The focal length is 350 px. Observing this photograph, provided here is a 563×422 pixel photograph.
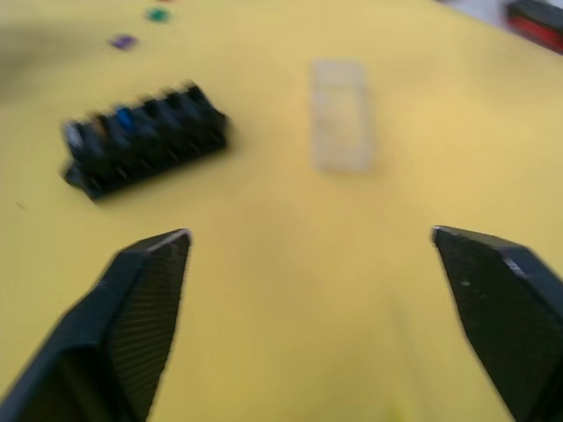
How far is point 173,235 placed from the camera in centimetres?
9.3

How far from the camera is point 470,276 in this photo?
8.3 centimetres

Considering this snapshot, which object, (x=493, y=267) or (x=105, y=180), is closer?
(x=493, y=267)

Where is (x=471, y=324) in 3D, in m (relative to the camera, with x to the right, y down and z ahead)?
(0.045, 0.028, 0.082)

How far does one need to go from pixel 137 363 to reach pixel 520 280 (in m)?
0.07

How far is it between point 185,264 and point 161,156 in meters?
0.13

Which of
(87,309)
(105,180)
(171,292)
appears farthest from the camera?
(105,180)

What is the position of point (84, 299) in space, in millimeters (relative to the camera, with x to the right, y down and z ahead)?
(-35, 16, 62)

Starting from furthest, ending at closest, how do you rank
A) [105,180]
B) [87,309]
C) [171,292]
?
[105,180] → [171,292] → [87,309]

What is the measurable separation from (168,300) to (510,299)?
2.87 inches

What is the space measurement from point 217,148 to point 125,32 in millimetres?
195

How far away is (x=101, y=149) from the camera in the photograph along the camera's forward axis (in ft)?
0.64

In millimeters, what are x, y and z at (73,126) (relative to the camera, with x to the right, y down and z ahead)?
(-123, -49, 202)

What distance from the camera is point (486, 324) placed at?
3.01 inches

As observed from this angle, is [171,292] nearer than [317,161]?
Yes

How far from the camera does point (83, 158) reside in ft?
0.63

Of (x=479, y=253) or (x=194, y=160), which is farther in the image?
(x=194, y=160)

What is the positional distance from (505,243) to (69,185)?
0.23 metres

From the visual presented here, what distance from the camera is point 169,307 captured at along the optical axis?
82mm

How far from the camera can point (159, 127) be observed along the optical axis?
207 millimetres

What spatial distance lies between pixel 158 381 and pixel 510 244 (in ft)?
0.27

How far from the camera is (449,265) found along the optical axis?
9.5cm

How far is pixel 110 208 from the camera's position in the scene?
0.675 ft
